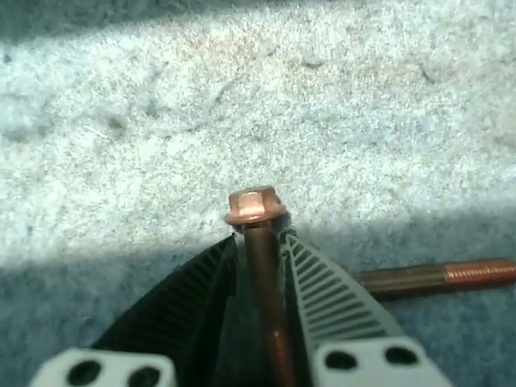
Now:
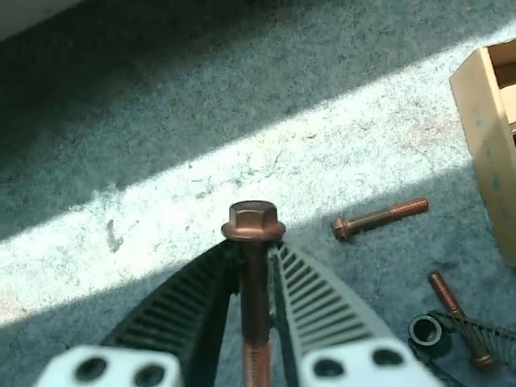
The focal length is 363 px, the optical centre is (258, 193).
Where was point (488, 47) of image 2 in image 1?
out of view
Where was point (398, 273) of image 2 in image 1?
out of view
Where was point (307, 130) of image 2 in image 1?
[306, 46]
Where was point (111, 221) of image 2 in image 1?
out of view
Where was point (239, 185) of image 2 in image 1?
[117, 133]
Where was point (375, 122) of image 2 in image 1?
[454, 72]
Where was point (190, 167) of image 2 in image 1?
[7, 60]
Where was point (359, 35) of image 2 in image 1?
out of view
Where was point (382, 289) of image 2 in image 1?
out of view
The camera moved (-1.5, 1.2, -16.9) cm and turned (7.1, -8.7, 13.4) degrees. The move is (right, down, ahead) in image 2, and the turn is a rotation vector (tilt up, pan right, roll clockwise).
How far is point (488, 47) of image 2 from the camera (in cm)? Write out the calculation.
Match in image 1: out of view, so can't triangulate
Estimated depth ~ 24.3 cm
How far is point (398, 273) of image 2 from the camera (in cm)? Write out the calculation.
Match in image 1: out of view, so can't triangulate
Estimated depth ~ 27.9 cm
